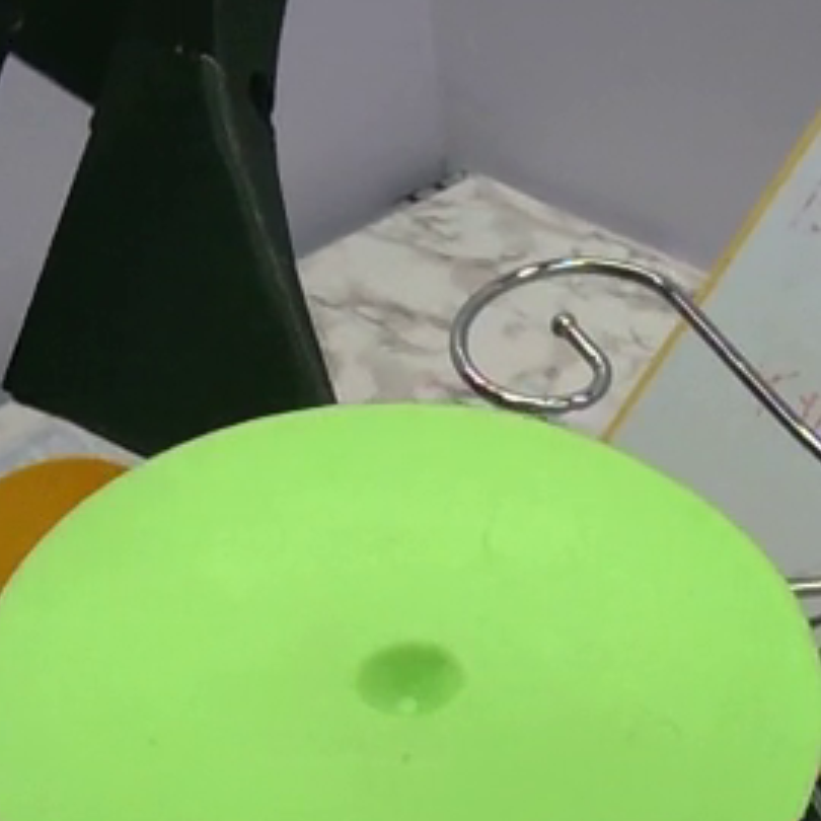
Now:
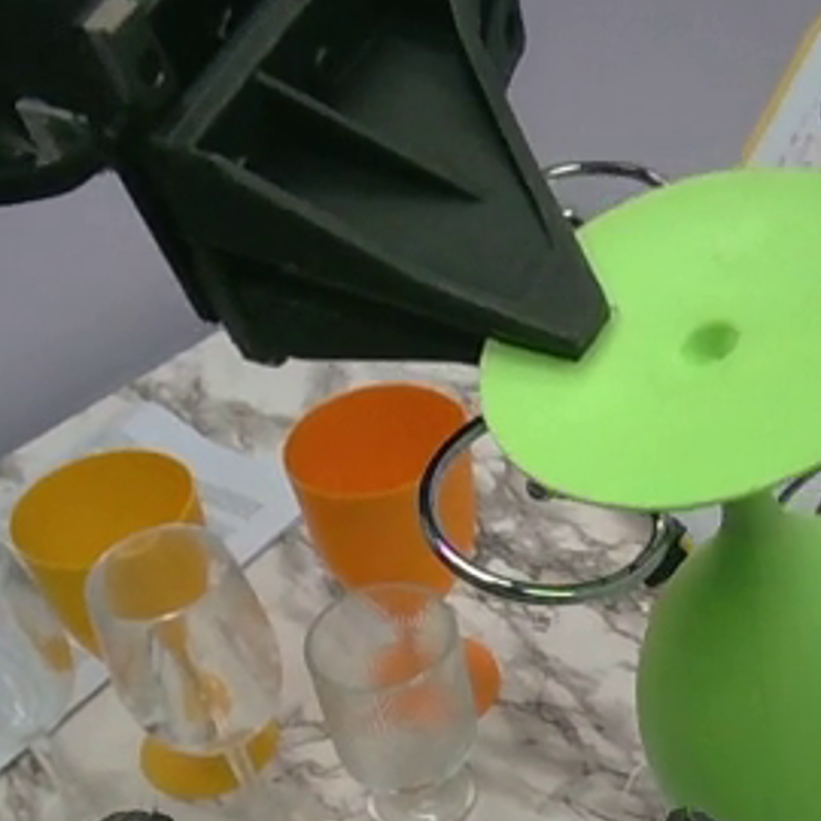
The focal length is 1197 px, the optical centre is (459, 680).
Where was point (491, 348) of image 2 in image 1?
moved
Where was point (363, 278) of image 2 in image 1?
moved
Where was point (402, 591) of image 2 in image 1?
hidden
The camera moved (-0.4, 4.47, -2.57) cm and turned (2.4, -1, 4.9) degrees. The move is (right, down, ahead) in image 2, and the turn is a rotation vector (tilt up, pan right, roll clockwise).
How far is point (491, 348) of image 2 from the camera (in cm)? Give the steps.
Match in image 1: it moved, so can't triangulate
Depth by eye: about 20.7 cm
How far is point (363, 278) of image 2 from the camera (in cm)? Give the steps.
Match in image 1: it moved, so can't triangulate
Depth by eye: about 21.3 cm
